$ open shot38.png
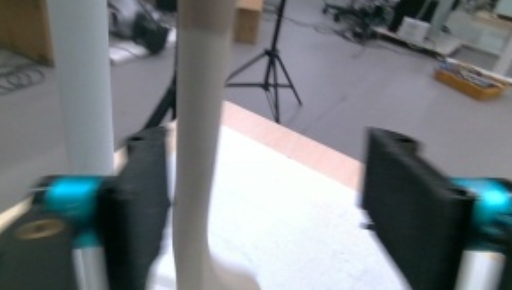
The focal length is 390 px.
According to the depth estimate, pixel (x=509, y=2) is thirteen feet from the camera.
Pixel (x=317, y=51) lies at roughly ten feet from the camera.
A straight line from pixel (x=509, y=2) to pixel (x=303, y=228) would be fifteen feet long.
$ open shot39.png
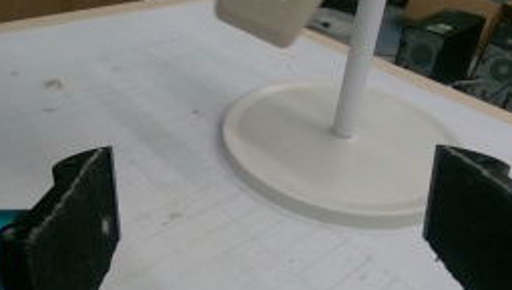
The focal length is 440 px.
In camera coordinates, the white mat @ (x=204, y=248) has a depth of one foot.
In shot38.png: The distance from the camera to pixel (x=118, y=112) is six feet.
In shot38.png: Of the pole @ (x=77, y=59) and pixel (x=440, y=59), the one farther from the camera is pixel (x=440, y=59).
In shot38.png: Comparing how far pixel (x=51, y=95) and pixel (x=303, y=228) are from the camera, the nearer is pixel (x=303, y=228).
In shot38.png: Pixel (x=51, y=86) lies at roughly six feet from the camera.
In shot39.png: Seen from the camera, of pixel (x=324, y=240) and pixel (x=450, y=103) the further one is pixel (x=450, y=103).
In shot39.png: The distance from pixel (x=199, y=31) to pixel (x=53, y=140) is one foot.
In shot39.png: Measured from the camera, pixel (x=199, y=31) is two feet away.
